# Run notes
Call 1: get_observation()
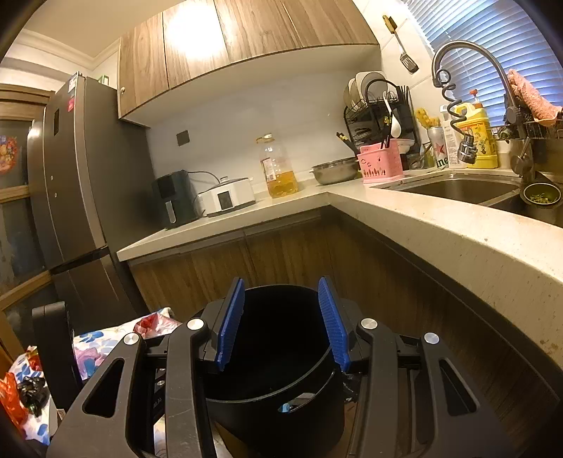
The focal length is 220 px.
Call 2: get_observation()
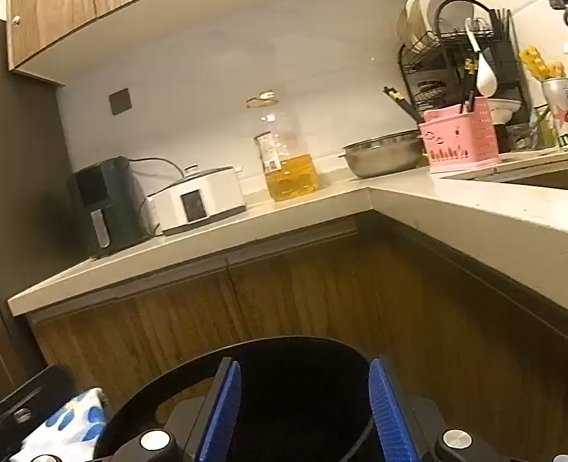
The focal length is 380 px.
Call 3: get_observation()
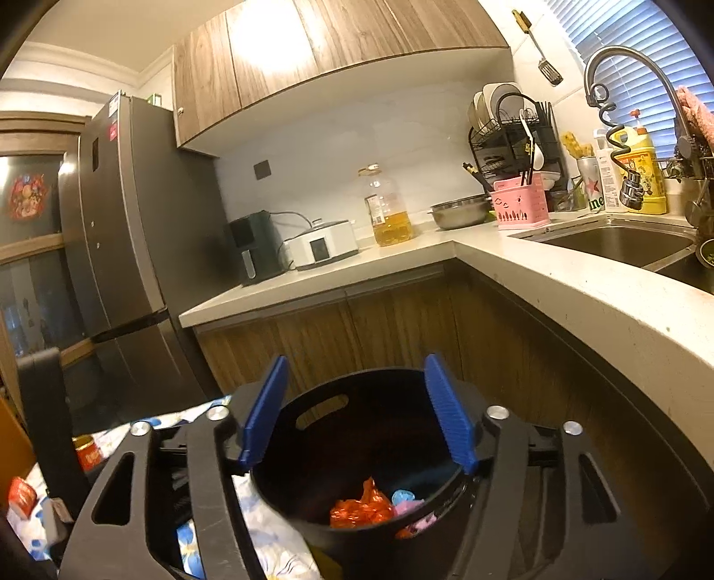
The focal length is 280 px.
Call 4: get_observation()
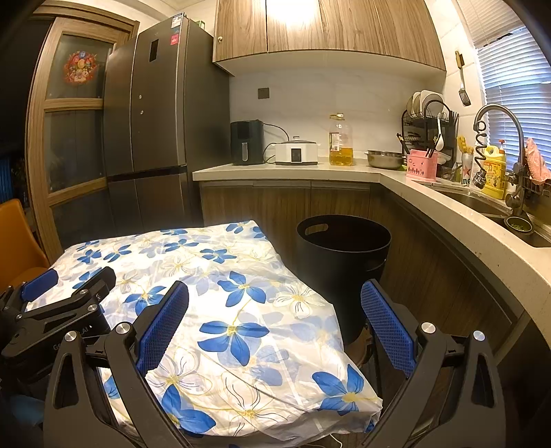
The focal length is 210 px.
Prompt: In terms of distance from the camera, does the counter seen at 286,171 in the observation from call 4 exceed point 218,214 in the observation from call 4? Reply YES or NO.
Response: NO

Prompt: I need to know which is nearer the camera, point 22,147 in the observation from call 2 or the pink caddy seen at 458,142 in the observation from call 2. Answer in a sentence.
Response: The nearer one is the pink caddy seen at 458,142 in the observation from call 2.

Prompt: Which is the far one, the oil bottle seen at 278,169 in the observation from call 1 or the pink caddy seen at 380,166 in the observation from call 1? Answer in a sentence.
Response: It's the oil bottle.

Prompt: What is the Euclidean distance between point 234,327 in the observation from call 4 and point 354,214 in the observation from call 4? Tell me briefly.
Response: About 87.5 cm apart.

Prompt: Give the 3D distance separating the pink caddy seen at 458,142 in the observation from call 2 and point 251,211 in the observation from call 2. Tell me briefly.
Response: About 53.8 cm, straight-line.

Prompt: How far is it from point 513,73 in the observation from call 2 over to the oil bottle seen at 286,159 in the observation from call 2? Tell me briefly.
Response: Somewhere around 72.7 cm.

